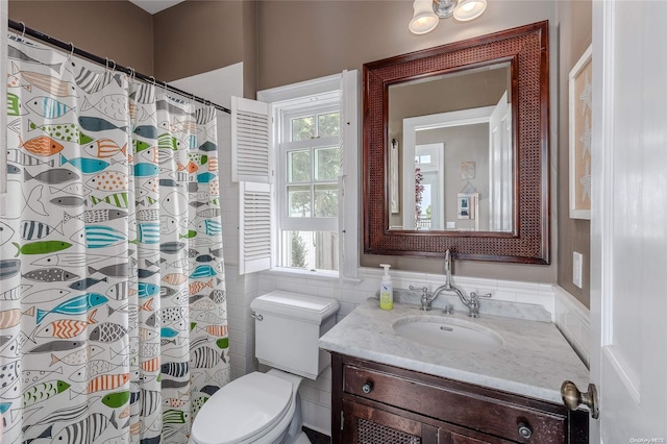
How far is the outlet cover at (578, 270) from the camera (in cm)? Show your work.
Endpoints: (578, 252), (577, 287)
True span: about 12.3 cm
Apparent span = sqrt((578 - 577)^2 + (287 - 252)^2) = 35 px
Focal length: about 300 px
Distance from the camera = focal length * true span / apparent span = 300 * 12.3 / 35 = 105.4 cm
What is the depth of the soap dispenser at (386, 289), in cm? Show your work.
Endpoints: (386, 263), (386, 310)
True span: about 22.6 cm
Apparent span = 310 - 263 = 47 px
Distance from the camera = focal length * true span / apparent span = 300 * 22.6 / 47 = 144.3 cm
